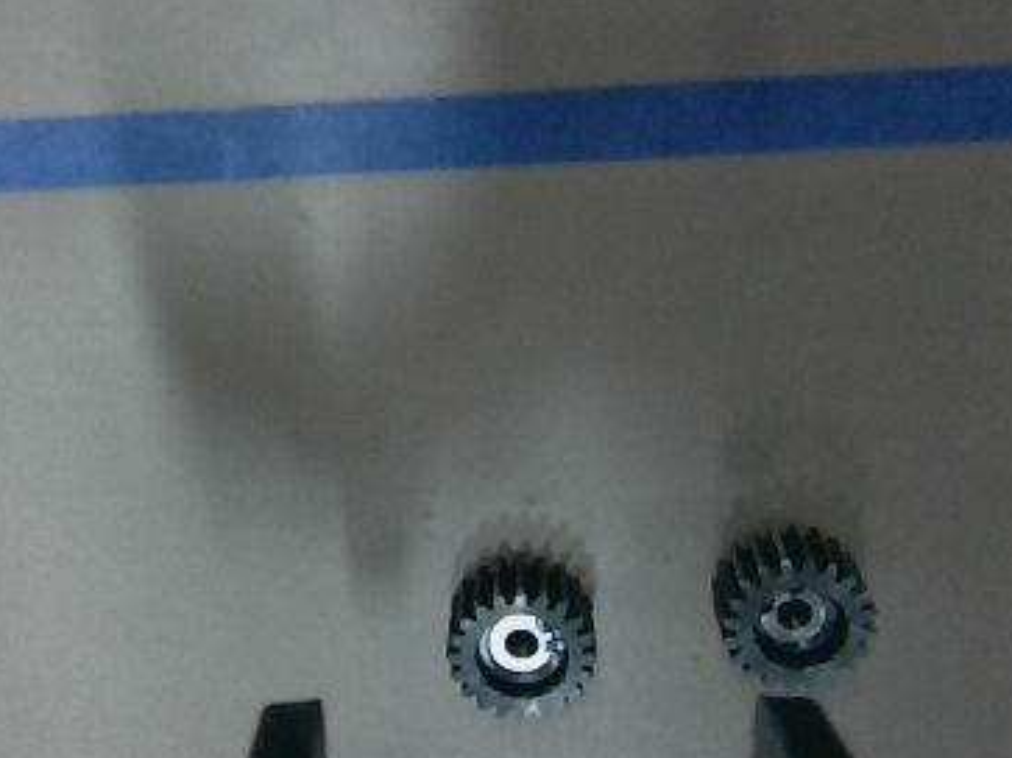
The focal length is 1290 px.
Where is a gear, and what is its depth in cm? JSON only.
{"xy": [793, 600], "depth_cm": 20.0}
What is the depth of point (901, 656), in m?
0.208
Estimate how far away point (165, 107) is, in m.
0.187
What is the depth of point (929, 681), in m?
0.209
